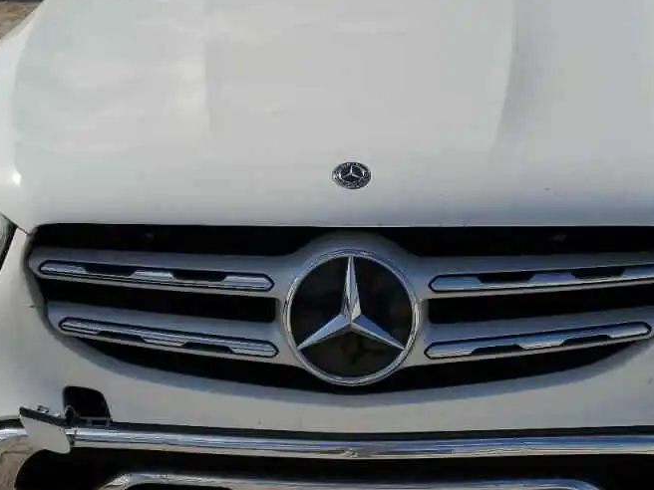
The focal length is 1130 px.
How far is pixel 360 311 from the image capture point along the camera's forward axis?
1934 millimetres

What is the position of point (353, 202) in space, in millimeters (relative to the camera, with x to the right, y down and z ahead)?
(46, -74, 1947)

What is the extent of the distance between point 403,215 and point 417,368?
10.8 inches

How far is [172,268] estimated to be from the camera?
1.99m

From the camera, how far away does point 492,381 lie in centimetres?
200

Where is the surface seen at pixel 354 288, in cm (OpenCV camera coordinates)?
(5, 7, 193)

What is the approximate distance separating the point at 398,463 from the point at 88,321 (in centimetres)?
60

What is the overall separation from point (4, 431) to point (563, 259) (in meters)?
1.05

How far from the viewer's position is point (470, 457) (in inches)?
77.7

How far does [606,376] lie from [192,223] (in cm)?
77

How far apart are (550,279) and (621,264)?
0.41 ft

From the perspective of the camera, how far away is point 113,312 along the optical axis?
203cm

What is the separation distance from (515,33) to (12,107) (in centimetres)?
114

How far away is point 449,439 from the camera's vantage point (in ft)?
6.48

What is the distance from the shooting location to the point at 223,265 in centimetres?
197

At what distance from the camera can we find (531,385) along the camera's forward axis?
198cm

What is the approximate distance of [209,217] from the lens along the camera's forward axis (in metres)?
1.96

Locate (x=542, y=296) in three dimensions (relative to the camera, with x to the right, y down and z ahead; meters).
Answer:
(0.38, 0.09, 1.98)
